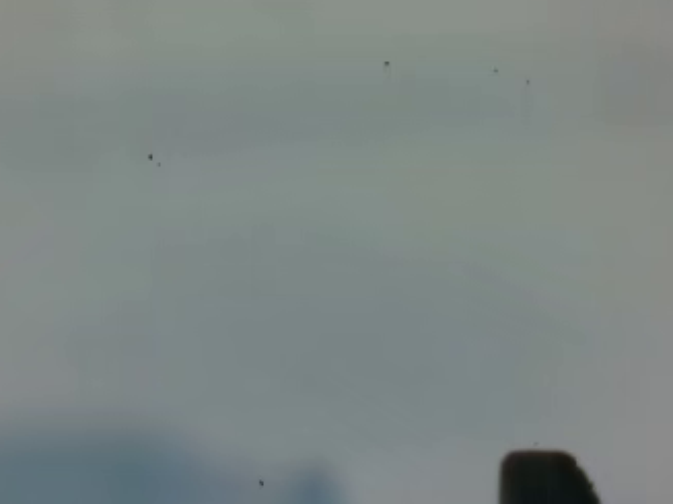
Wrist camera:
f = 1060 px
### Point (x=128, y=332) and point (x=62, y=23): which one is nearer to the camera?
Point (x=128, y=332).

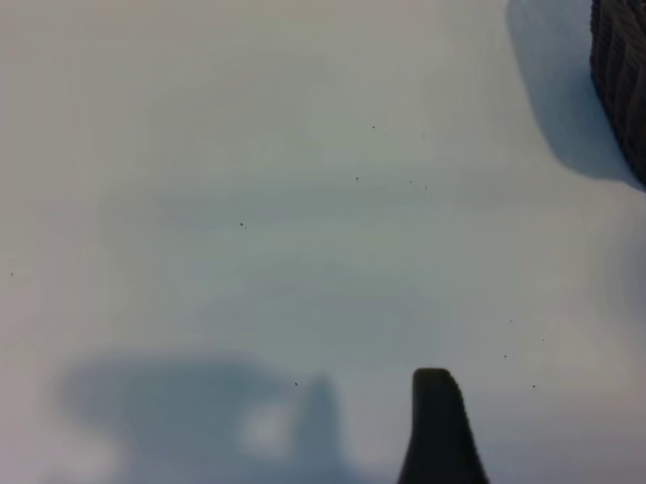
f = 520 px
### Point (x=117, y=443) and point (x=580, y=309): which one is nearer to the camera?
Point (x=117, y=443).

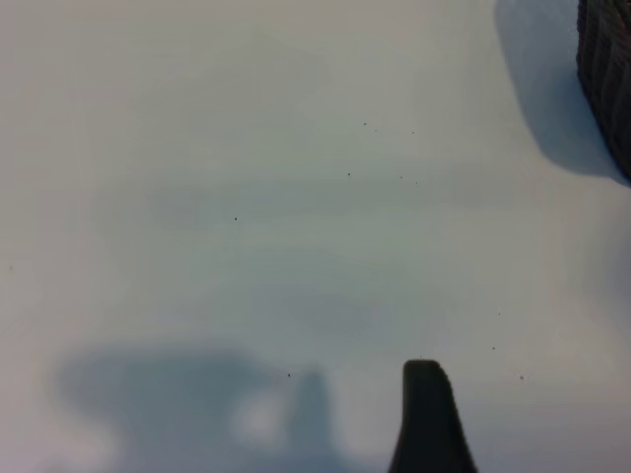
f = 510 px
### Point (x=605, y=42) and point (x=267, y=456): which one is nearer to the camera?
Point (x=267, y=456).

